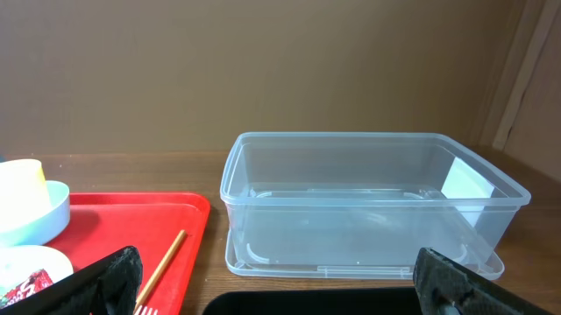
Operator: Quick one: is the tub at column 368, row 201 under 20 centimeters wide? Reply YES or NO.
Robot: NO
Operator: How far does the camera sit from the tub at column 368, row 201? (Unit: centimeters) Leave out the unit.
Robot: 27.2
